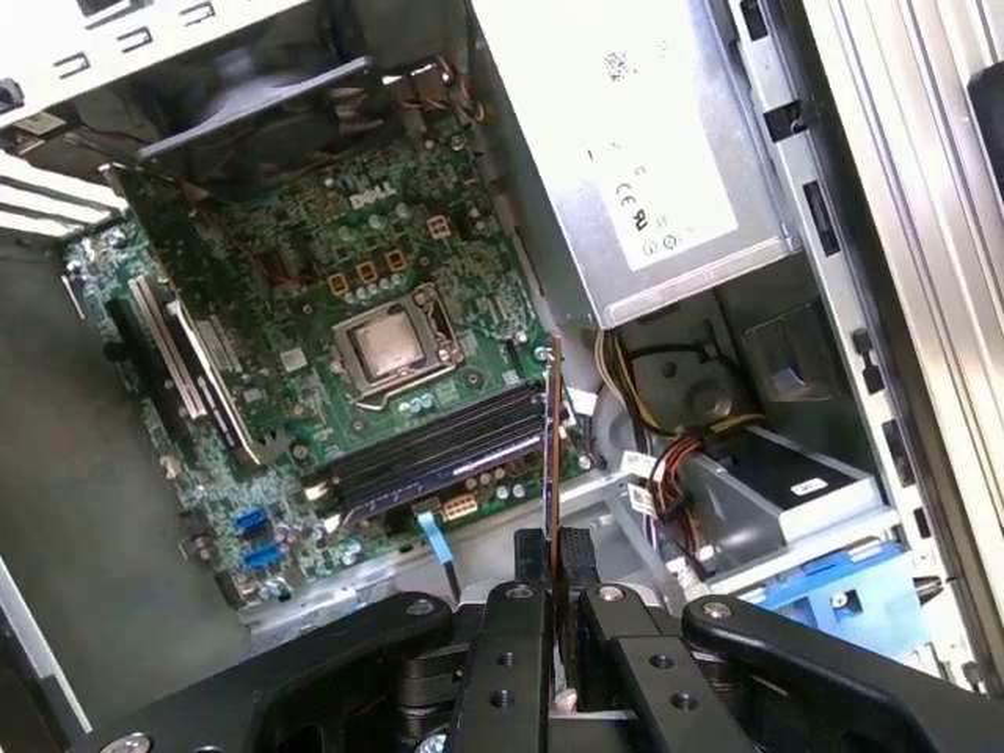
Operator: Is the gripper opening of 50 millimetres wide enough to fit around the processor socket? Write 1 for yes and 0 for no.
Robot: 0
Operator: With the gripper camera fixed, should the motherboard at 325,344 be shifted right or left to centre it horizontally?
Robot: Right.
